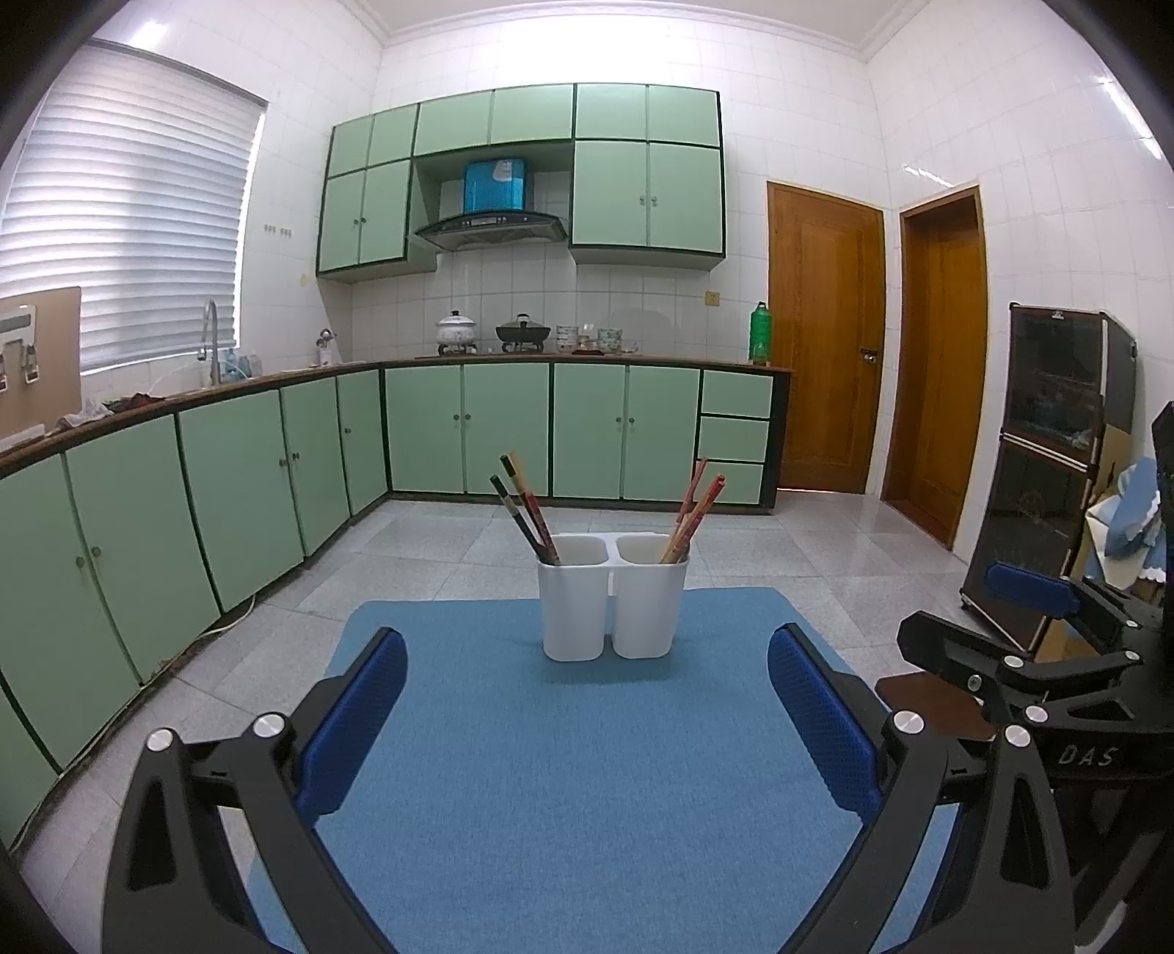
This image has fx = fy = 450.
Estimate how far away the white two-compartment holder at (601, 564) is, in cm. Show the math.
Actual size ≈ 13.9 cm
Opposite edges: (540, 598), (680, 595)
Size in the image = √((680 − 540)² + (598 − 595)²) = 140 px
Distance from the camera = focal length × actual size / size in the image = 450 × 13.9 / 140 = 44.7 cm
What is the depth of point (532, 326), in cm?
224.9
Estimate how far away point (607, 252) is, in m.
2.104
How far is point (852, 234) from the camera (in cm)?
214.5
